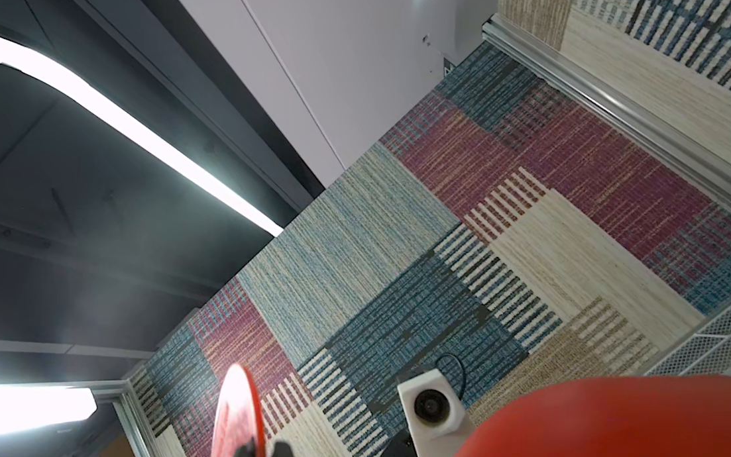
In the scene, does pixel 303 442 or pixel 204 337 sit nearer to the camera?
pixel 303 442

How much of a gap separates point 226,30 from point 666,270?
1691 millimetres

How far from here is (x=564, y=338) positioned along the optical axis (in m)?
0.791

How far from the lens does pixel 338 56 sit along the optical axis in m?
2.477

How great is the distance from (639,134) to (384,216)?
0.415 metres

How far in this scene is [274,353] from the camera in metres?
0.848

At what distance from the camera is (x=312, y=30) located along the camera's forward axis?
7.245ft

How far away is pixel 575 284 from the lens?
0.807 meters

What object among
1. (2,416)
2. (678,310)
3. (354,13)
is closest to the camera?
(2,416)

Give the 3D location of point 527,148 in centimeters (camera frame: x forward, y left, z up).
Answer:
(86.9, -26.8, 13.4)

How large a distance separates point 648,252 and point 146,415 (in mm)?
926

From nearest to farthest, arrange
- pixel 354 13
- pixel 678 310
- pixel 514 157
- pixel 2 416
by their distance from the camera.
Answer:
pixel 2 416 → pixel 678 310 → pixel 514 157 → pixel 354 13

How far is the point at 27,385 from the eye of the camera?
24.69 inches

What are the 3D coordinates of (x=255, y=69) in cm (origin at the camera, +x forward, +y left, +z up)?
(210.8, 54.6, 73.1)

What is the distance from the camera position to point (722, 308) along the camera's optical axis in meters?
0.771

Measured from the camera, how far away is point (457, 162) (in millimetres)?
882

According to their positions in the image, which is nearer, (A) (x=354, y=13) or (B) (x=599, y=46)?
(B) (x=599, y=46)

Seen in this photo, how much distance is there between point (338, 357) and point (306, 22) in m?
1.761

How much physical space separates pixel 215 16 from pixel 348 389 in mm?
1541

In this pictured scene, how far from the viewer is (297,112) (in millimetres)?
2580

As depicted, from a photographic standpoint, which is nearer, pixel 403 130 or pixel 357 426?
pixel 357 426

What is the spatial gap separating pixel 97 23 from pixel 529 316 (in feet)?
6.821

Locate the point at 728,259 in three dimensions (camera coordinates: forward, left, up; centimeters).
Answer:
(78.8, -50.2, -3.8)
